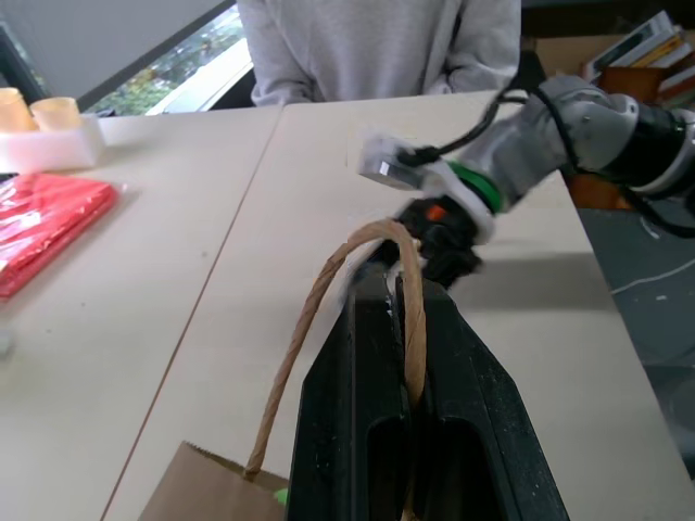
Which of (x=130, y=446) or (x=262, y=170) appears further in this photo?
(x=262, y=170)

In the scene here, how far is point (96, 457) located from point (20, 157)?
47.8 centimetres

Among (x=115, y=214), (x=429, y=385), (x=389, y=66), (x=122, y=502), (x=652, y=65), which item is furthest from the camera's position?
(x=652, y=65)

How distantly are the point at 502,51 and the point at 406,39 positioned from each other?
167mm

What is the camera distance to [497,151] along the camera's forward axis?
0.319 m

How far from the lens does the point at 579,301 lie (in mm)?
370

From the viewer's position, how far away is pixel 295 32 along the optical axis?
752 mm

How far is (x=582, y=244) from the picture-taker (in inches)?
16.49

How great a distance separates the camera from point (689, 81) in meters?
1.256

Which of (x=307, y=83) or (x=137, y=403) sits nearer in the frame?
(x=137, y=403)

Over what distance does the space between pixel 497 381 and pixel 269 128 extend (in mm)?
663

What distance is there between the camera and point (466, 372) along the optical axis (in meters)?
0.063

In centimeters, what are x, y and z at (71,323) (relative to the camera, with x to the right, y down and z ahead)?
(-27.1, 6.2, 41.8)

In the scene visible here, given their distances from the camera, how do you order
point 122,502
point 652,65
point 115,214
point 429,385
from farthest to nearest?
point 652,65 > point 115,214 > point 122,502 > point 429,385

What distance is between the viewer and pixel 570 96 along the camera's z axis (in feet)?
0.985

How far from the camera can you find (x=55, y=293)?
45.1 cm

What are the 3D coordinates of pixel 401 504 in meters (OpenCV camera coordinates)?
(0.008, 0.036, 0.064)

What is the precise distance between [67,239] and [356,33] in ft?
1.844

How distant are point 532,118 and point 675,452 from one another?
24.9 centimetres

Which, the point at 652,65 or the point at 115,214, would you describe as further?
the point at 652,65

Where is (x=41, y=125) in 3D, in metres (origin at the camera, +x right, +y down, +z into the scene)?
(-0.421, -0.190, 0.587)

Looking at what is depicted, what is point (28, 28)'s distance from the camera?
2.798 feet

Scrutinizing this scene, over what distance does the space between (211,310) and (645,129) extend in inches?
15.25
